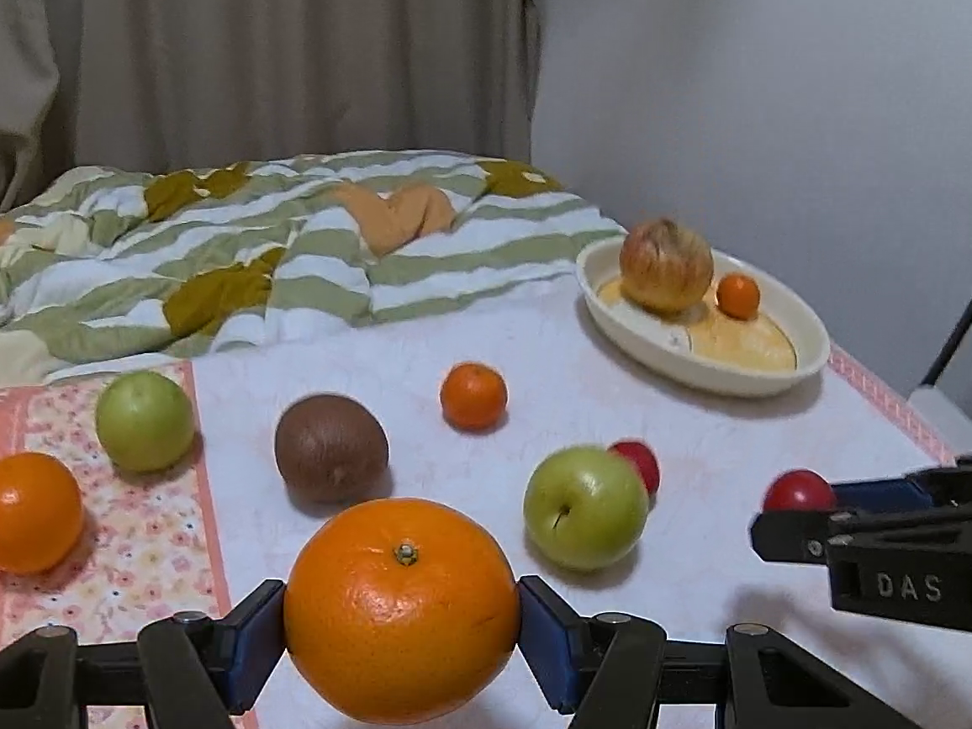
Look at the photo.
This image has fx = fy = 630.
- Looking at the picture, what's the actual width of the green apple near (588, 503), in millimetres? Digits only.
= 53
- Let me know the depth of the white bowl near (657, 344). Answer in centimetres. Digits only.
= 35.5
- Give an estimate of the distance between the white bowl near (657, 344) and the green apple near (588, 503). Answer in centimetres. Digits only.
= 15.9
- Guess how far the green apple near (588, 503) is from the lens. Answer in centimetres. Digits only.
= 24.8
